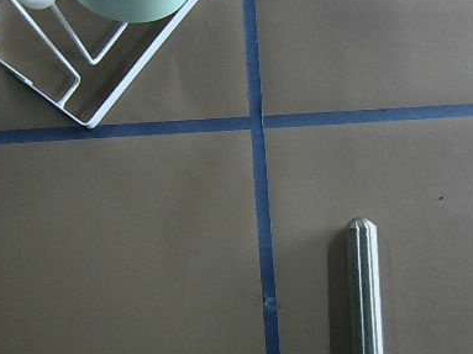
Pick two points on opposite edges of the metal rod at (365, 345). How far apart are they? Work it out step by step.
Physical size ≈ 2.2 cm
Edges: (352, 346), (383, 345)
Size in the image = √((383 - 352)² + (346 - 345)²) = 31 px
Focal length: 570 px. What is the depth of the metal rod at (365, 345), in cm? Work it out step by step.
Distance from the camera = focal length · physical size / size in the image = 570 · 2.2 / 31 = 40.5 cm
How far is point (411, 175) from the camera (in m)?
0.436
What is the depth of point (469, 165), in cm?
43.9
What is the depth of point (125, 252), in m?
0.415
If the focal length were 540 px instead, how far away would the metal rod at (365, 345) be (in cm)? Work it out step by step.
Distance from the camera = focal length · physical size / size in the image = 540 · 2.2 / 31 = 38.3 cm
